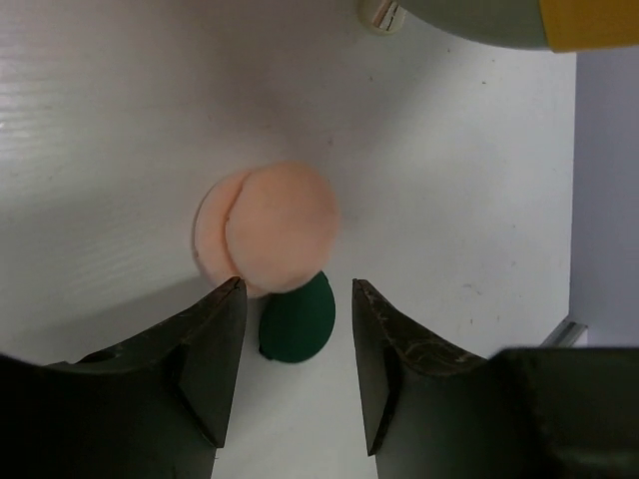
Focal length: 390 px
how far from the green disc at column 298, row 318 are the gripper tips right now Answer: Roughly 6.0 centimeters.
